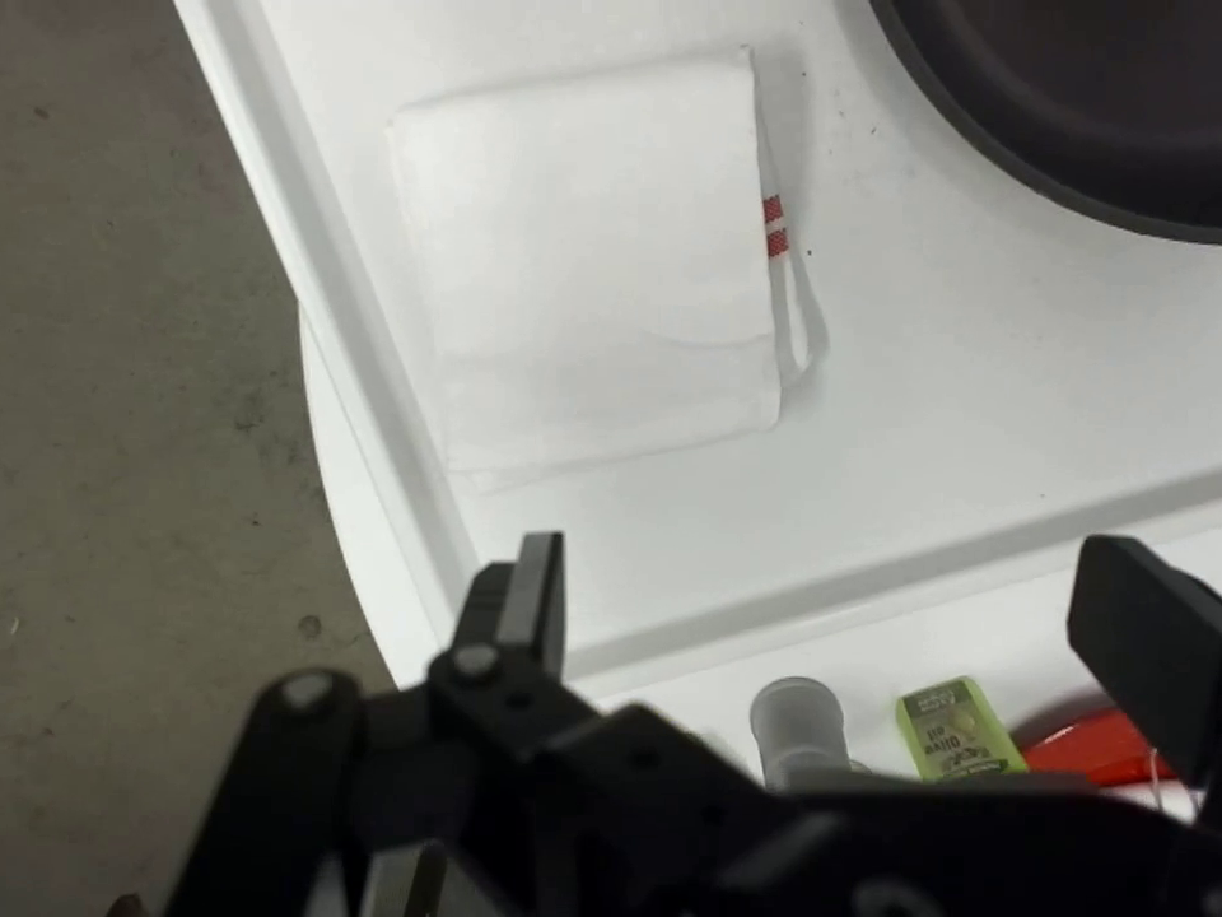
### Looking at this photo, what's the depth of the white towel located at [589, 195] (cm)? Return JSON.
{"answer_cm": 37.4}

### Judging by the image, how wide do you think the white towel located at [589, 195] is (cm)? Return JSON.
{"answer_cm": 15.7}

### From this vantage point, how far off is the white tray located at [1087, 377] (cm)? Return JSON.
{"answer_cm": 41.0}

### How far are the white towel located at [589, 195] and the white tray located at [1087, 377] from each other (cm)? Return JSON.
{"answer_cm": 23.1}

